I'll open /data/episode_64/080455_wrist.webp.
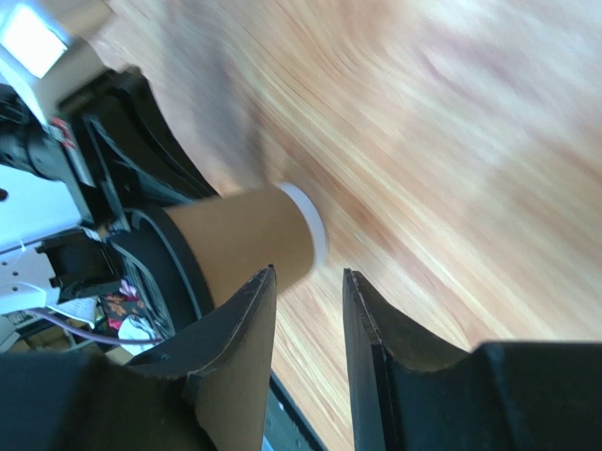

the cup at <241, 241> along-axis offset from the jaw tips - 56 millimeters
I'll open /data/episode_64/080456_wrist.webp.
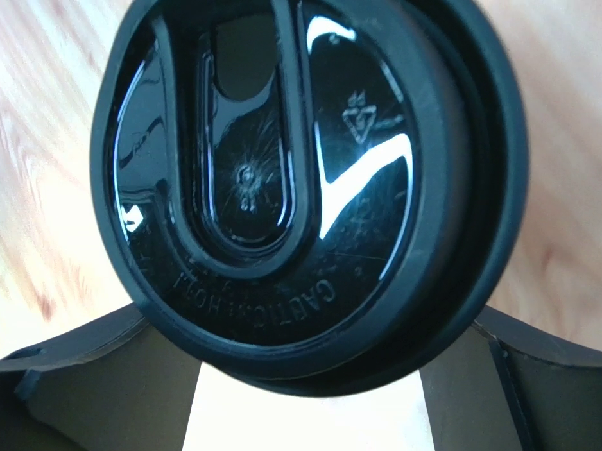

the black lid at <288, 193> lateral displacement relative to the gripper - 3 millimeters to the left
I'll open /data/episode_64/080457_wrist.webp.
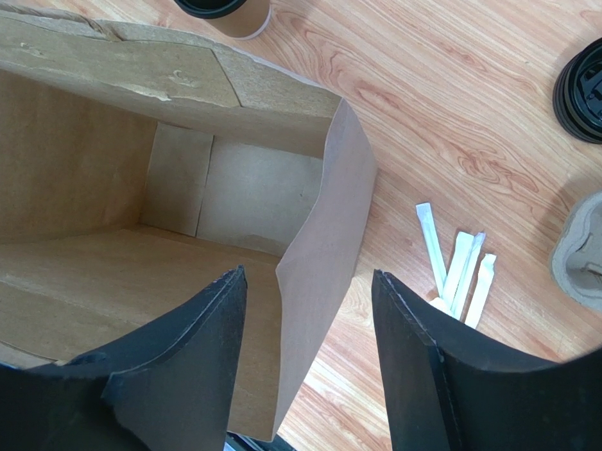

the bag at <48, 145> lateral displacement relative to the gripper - 213 millimeters to the left
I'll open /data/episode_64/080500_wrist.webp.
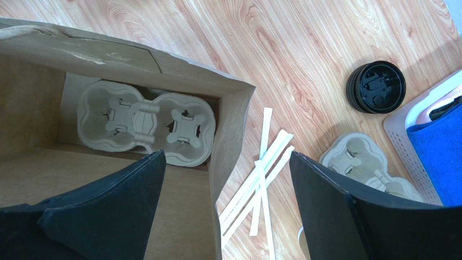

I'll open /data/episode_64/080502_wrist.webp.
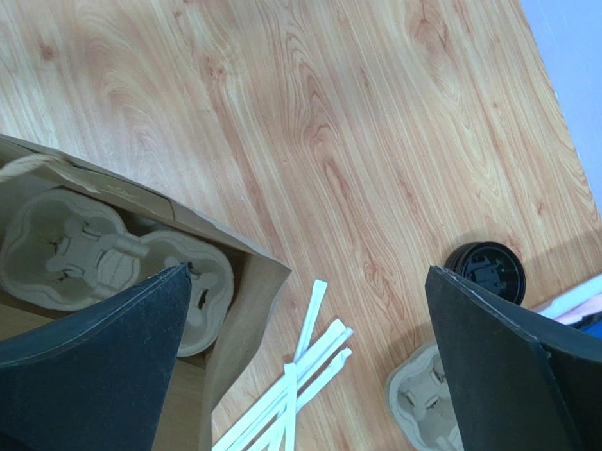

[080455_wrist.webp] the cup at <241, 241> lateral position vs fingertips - 36 millimeters to the left
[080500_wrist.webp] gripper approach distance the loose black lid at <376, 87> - 238 millimeters
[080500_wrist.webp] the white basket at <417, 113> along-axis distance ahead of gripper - 155 millimeters
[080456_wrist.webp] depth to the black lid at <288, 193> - 73 millimeters
